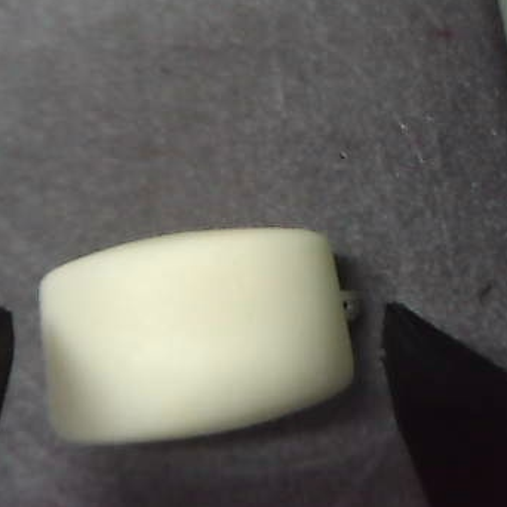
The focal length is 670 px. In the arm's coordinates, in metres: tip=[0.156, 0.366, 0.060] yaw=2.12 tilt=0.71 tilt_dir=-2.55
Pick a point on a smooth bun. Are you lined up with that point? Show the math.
Smooth bun: at (196, 331)
Spot straight below the gripper: (202, 328)
Gap right in the picture ≈ -0.002 m
Gap up in the picture ≈ -0.001 m
Picture right, in the arm's axes = (cos(yaw), sin(yaw)) = (cos(2.12), sin(2.12)) = (-0.522, 0.853)
Picture up, in the arm's axes = (-sin(yaw), cos(yaw)) = (-0.853, -0.522)
Move = gap right * picture right + gap up * picture up = -0.002 * (-0.522, 0.853) + (-0.001) * (-0.853, -0.522) = (0.002, -0.001) m
Target = tip + move = (0.156, 0.366) + (0.002, -0.001) = (0.158, 0.365) m
Length of the move = sqrt(0.002^2 + (-0.001)^2) = 0.002 m
Lined up (within 0.02 m)? 0.002 < 0.02, so yes
